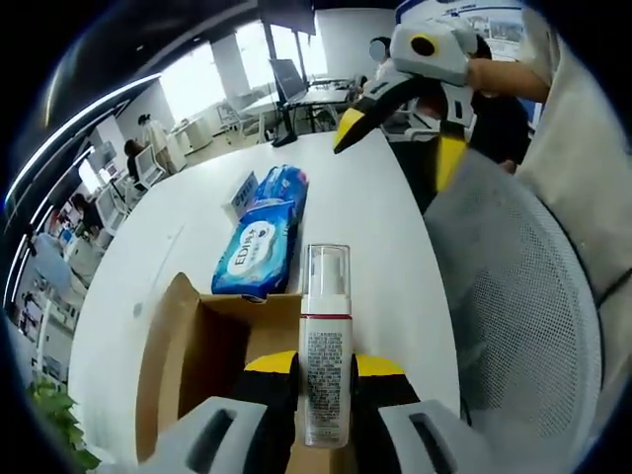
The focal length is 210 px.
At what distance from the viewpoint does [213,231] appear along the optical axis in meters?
0.416

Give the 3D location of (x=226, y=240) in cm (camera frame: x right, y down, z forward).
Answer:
(-20.1, -3.4, 38.9)

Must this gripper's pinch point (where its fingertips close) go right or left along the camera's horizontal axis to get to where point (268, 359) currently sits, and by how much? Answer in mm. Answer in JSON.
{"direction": "left", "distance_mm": 26}

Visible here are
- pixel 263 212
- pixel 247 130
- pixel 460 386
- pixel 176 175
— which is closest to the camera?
pixel 460 386

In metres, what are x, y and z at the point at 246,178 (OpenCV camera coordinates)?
(-0.173, -0.171, 0.407)

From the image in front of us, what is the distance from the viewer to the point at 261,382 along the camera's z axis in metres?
0.073

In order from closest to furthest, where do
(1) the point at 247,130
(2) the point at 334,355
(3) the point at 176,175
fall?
(2) the point at 334,355 → (3) the point at 176,175 → (1) the point at 247,130

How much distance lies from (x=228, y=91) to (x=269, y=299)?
15.877 ft

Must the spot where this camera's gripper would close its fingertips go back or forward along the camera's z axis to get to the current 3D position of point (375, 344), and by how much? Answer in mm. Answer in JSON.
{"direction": "forward", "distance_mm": 109}

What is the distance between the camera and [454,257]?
0.278m

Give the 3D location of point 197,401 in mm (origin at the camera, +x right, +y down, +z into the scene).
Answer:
(-139, 157, 154)

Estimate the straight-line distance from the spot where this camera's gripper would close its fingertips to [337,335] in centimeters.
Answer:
3.0

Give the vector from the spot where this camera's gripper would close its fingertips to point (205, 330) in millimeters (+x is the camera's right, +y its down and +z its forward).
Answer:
(-136, 34, 77)

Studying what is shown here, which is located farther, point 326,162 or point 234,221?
point 326,162

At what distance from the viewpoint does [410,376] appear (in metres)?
0.200

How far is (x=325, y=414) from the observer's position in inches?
3.28

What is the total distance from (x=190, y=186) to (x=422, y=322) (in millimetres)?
806

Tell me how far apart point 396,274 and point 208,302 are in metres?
0.248

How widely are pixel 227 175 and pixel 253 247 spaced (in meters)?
0.430

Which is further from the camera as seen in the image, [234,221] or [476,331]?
[234,221]

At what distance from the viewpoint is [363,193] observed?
0.409 meters

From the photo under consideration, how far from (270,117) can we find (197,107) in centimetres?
301.6

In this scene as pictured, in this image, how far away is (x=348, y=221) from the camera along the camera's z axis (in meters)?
0.365

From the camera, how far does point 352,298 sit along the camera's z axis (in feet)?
0.905

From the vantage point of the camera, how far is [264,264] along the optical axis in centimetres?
28.2

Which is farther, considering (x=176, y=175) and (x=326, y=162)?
(x=176, y=175)

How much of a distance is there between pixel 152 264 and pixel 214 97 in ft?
15.279
